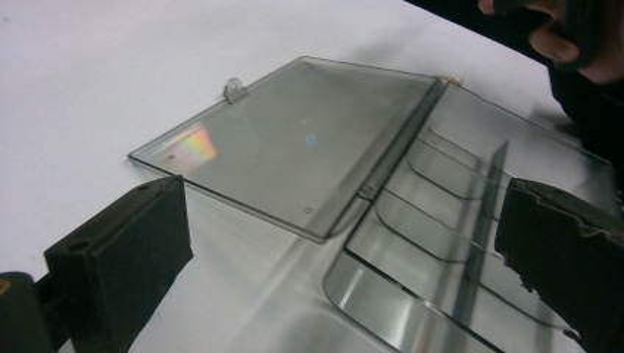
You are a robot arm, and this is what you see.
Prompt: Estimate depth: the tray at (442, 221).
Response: 0.203 m

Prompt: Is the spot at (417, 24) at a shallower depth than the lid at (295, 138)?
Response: no

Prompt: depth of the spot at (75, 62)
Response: 0.221 m

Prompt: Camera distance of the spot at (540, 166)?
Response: 0.243 m

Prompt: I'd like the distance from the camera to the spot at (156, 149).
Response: 0.187 m

